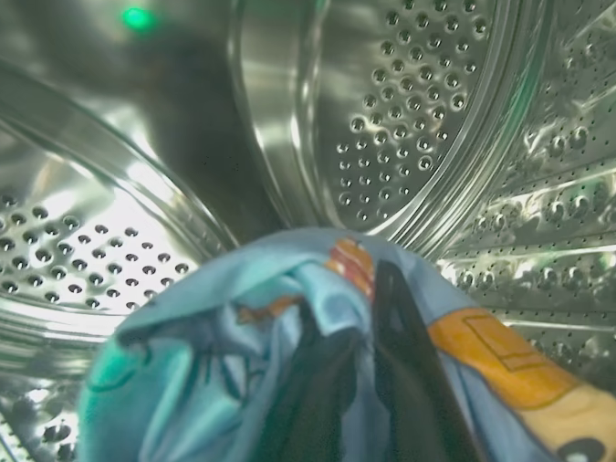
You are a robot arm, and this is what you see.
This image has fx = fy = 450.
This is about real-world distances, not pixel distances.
Q: Compute the norm of the vector from the spot at pixel x=52, y=362 to the spot at pixel x=580, y=227. Roughly is fine.
A: Around 0.33 meters
Q: From the camera, how far is the spot at pixel x=605, y=82? Roughly is fine.
A: Around 0.21 meters
Q: Give me the depth of the spot at pixel x=52, y=362. Roughly is fine.
A: Around 0.32 meters
Q: Please tell me the depth of the spot at pixel x=32, y=365 as seen from the camera. Roughly is fine.
A: Around 0.31 meters
Q: nearer the camera? the spot at pixel x=580, y=227 or the spot at pixel x=12, y=309
A: The spot at pixel x=580, y=227
Q: What distance separates the spot at pixel x=535, y=177 from the camera? Roughly is fine.
A: Around 0.25 meters
